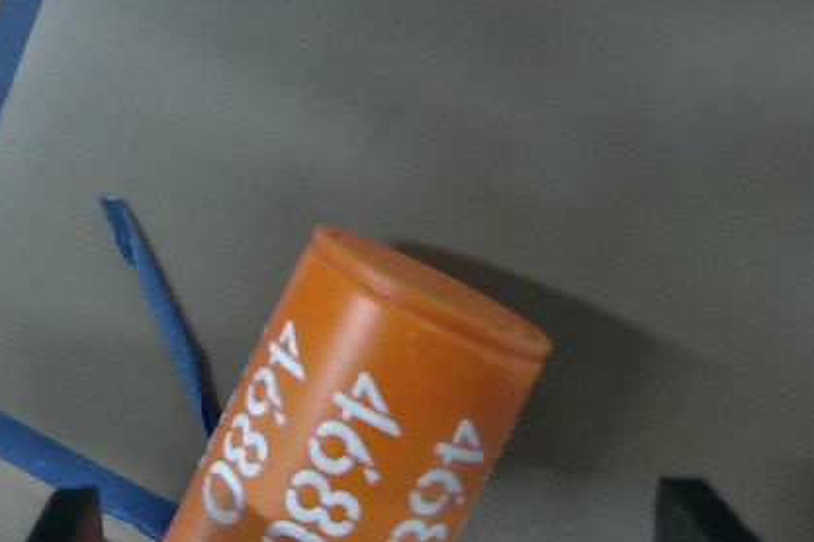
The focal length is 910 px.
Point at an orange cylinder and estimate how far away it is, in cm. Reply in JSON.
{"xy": [380, 396], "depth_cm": 14.3}
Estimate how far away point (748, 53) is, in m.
0.174
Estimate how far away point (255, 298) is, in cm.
19.4
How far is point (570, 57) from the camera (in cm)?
18.1
